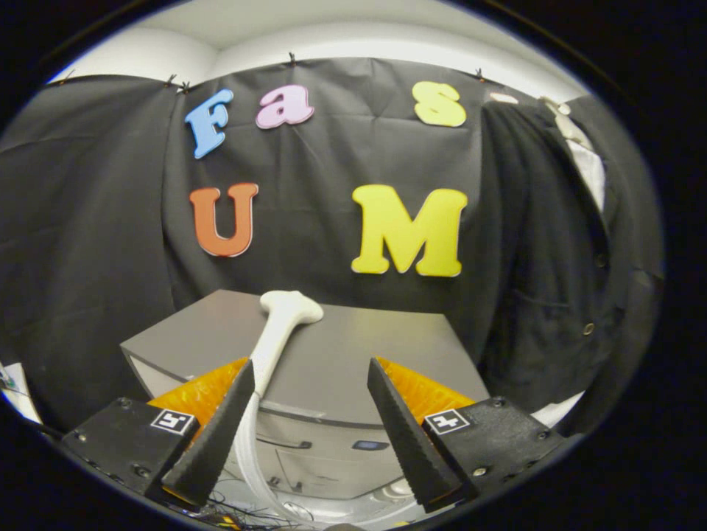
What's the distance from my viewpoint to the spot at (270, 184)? approx. 704 millimetres
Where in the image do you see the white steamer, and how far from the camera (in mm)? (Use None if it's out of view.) (280, 324), 303 millimetres
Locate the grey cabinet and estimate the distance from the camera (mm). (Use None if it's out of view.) (354, 354), 309 millimetres
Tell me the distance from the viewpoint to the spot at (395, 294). approx. 763 millimetres
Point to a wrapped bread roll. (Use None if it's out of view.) None
